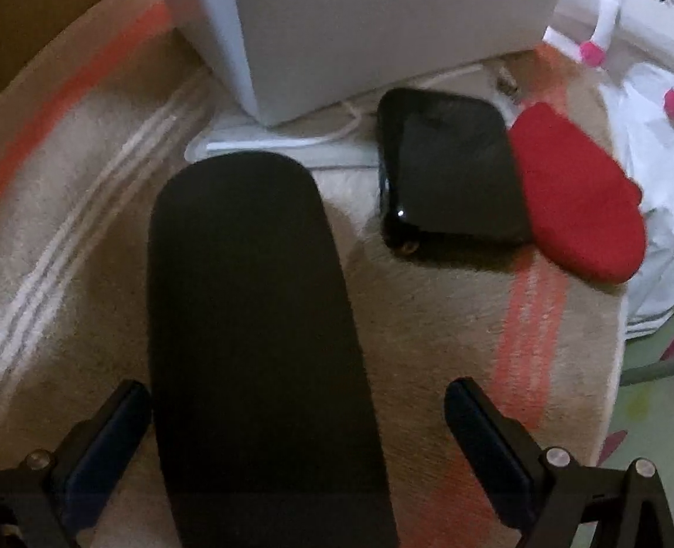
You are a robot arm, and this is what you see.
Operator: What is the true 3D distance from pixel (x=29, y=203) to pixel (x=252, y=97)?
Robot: I get 0.132 meters.
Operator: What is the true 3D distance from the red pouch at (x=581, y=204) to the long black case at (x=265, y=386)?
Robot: I get 0.163 meters.
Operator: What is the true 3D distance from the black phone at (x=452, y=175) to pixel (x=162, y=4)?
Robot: I get 0.274 meters.
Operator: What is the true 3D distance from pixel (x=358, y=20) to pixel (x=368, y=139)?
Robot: I get 0.057 meters.
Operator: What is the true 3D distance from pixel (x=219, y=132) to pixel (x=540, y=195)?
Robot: I get 0.154 meters.
